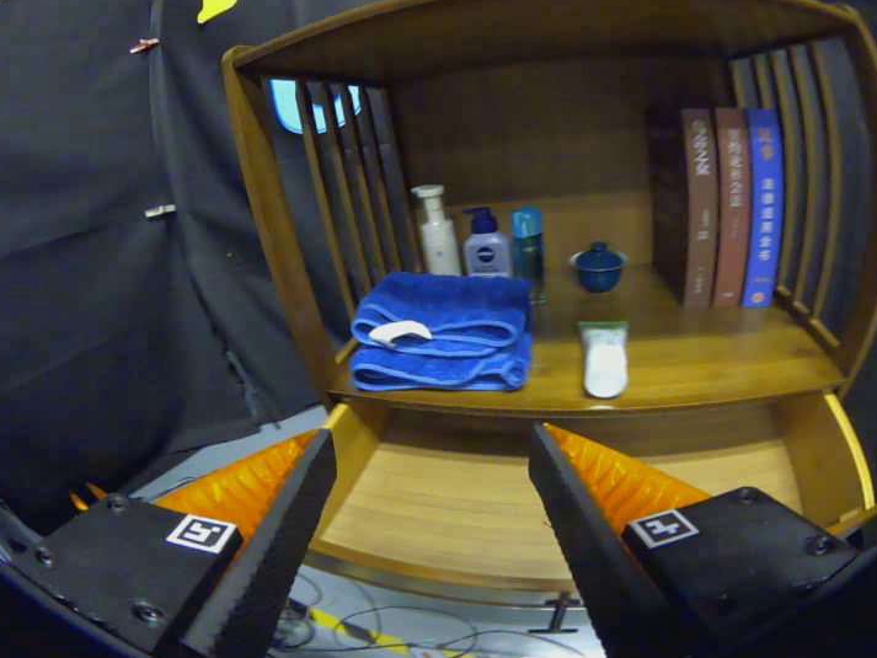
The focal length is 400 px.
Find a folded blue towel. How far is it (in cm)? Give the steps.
Pixel: (442, 333)
Endpoints: (354, 310), (526, 320)
Size in pixels = sqrt((526 - 354)^2 + (320 - 310)^2) = 172 px
True size ≈ 17.0 cm
Distance = focal length * true size / size in pixels = 400 * 17.0 / 172 = 39.5 cm
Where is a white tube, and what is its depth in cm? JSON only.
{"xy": [605, 360], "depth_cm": 34.6}
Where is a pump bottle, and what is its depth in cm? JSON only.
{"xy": [486, 244], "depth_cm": 51.8}
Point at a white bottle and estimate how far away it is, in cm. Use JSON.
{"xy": [438, 231], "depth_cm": 52.4}
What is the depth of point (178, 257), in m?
1.082
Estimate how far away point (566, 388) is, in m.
0.344
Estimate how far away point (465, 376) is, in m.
0.356
